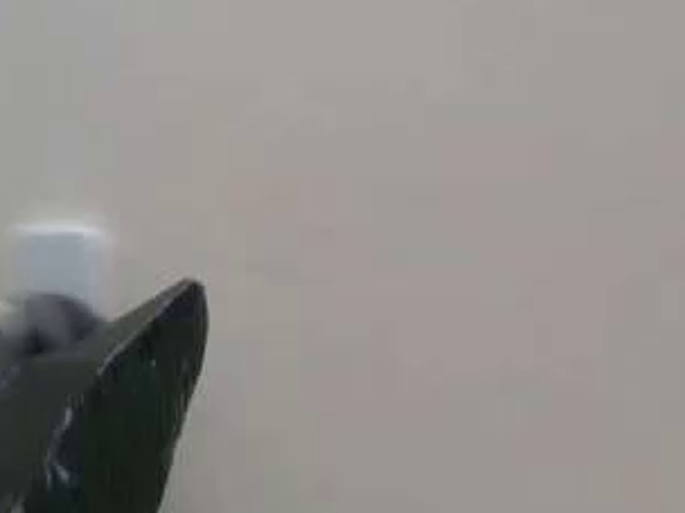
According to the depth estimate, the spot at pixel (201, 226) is 36.2 cm from the camera.
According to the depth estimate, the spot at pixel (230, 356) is 35.7 cm from the camera.
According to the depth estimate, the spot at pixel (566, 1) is 30.4 cm from the camera.
